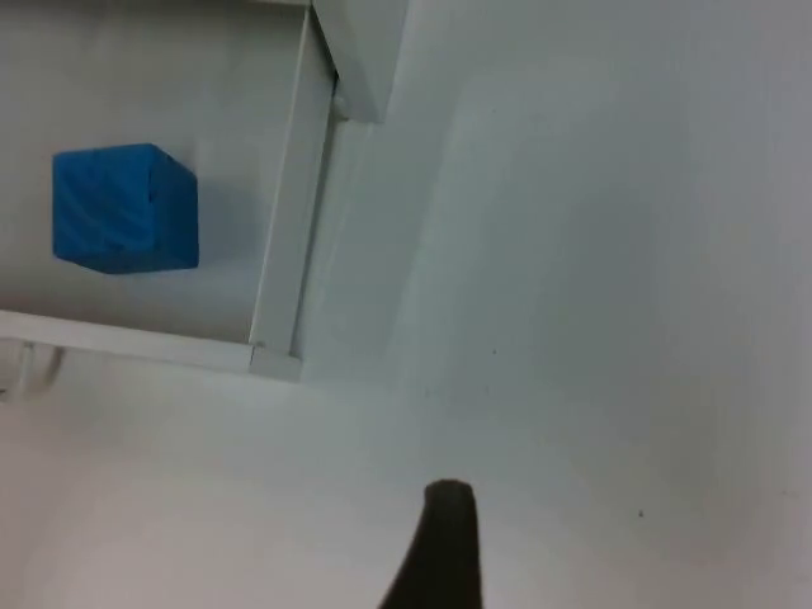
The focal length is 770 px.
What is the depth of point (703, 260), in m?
0.385
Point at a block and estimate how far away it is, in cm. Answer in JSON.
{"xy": [124, 209], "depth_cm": 36.2}
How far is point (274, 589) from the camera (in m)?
0.366
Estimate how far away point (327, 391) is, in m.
0.389
